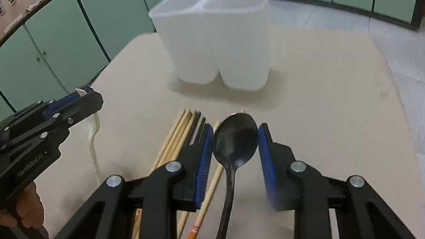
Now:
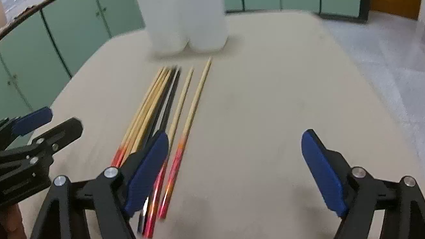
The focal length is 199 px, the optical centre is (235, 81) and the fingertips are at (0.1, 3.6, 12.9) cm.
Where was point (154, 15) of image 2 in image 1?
[176, 39]
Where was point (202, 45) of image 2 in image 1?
[235, 83]
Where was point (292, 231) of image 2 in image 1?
out of view
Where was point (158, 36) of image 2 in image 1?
[182, 62]
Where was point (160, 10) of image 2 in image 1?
[185, 34]
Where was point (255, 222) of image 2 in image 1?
out of view
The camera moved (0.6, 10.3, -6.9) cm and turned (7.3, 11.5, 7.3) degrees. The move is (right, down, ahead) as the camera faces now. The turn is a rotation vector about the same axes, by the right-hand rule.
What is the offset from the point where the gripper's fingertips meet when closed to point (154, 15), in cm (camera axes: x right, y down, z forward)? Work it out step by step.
Same point in image 1: (176, 39)
Lens distortion: too large to triangulate
Estimated depth ≈ 30.2 cm
Right of the camera ≈ -13.8 cm
Down from the camera ≈ -11.1 cm
Offset = (right, down, depth) − fingertips = (-13.8, -11.1, 30.2) − (0.1, 3.6, 12.9) = (-13.9, -14.7, 17.3) cm
Would closing now pinch that exact spot? no
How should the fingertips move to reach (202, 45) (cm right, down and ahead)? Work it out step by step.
Same point in image 1: (235, 83)
Lens distortion: small
With the camera's turn undone = (235, 83) rotated by (-7.3, -11.5, -7.3) degrees = (196, 111)
Disparity in y = 111 − 45 = 66 px
Pixels from centre = 111 − 81 = 30 px
Depth = (focal length × move down − pixels from centre × move ahead) ÷ disparity = (199 × 10.3 − 30 × (-6.9)) ÷ 66 = (2049.7 − (-207)) ÷ 66 = 2256.7 ÷ 66 = 34.2 cm
Right of the camera ≈ -6.0 cm
Down from the camera ≈ -6.3 cm
Offset = (right, down, depth) − fingertips = (-6.0, -6.3, 34.2) − (0.1, 3.6, 12.9) = (-6.1, -9.9, 21.3) cm
Would closing now pinch that exact spot? no
